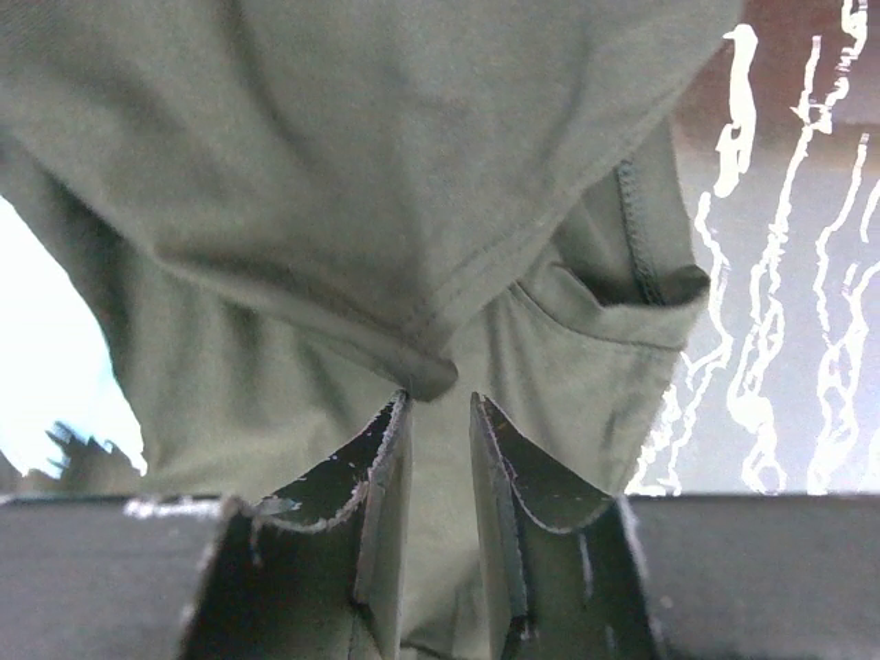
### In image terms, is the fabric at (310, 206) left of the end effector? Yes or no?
Yes

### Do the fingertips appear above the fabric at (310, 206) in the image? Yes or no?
No

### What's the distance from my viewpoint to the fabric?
13.3 cm

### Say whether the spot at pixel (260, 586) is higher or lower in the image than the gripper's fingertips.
Lower

